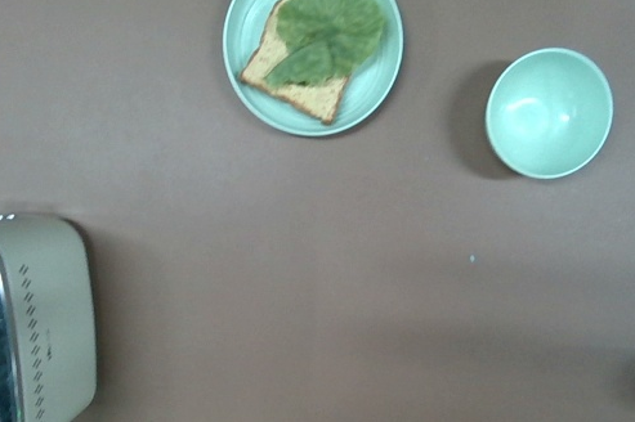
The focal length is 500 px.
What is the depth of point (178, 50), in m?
0.577
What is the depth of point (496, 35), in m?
0.572
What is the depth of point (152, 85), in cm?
58.4
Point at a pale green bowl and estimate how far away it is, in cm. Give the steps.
Position in the image: (549, 117)
Edges: (549, 49), (549, 178)
Apparent span = 178 - 49 = 129 px
Real span ≈ 13.7 cm
Depth = focal length * real span / apparent span = 500 * 13.7 / 129 = 53.1 cm
